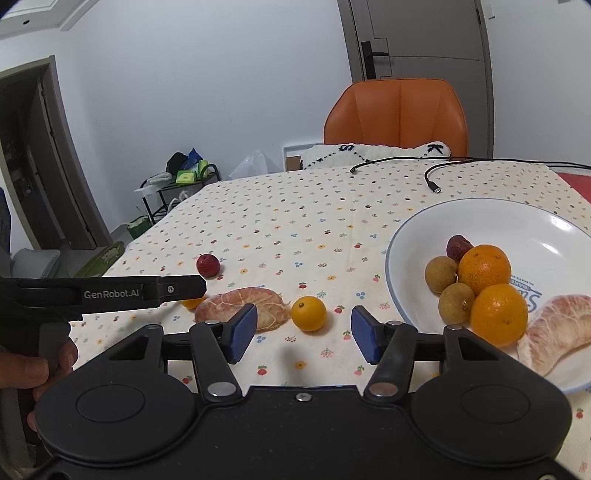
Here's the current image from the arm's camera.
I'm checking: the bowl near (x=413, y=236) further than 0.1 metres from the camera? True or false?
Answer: true
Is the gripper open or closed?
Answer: The gripper is open.
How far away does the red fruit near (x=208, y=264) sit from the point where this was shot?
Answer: 0.271 metres
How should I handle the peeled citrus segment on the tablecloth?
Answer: Gently, without squeezing it.
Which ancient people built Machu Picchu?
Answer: The Inca built Machu Picchu.
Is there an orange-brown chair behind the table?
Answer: Yes, there is an orange-brown chair behind the table.
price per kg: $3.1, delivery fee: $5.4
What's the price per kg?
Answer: $3.1 per kg
